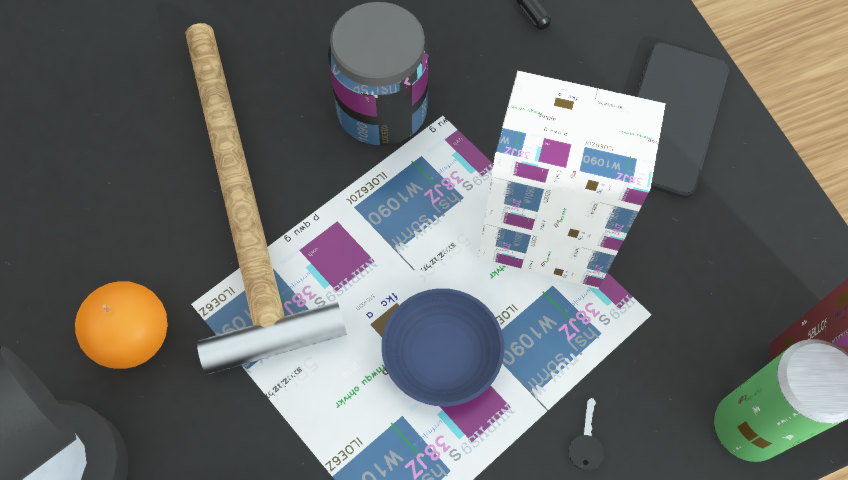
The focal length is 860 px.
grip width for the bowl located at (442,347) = 93 mm
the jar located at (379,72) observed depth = 659 mm
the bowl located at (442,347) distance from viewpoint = 668 mm
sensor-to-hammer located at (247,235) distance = 684 mm
